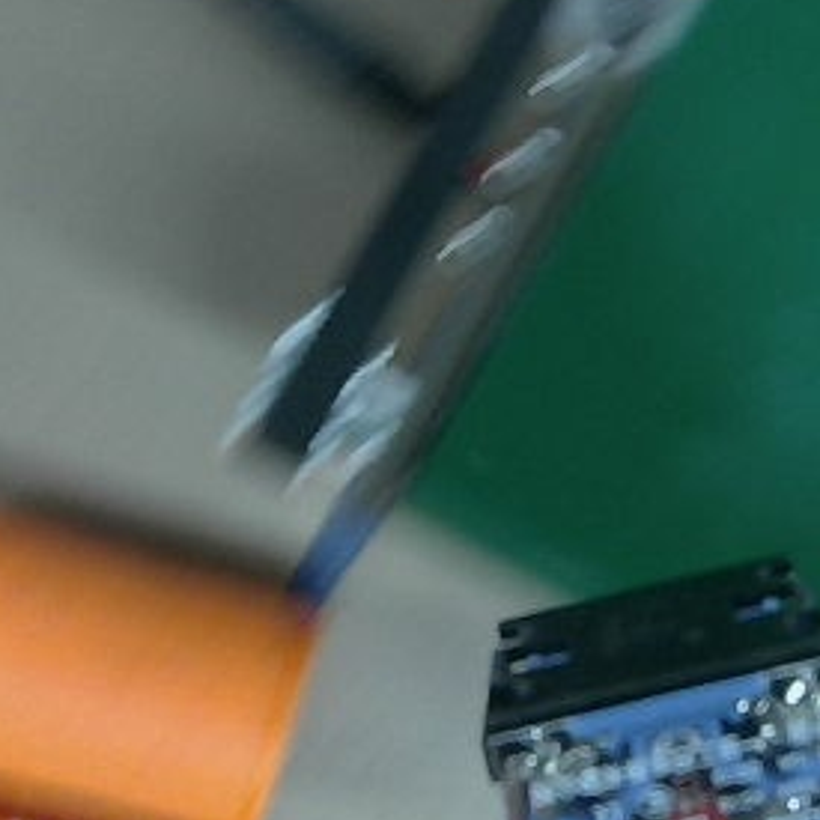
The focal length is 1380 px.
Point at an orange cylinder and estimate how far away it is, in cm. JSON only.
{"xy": [37, 663], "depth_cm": 26.4}
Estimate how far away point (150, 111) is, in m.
0.272
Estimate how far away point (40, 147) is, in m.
0.271
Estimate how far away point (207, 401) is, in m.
0.282
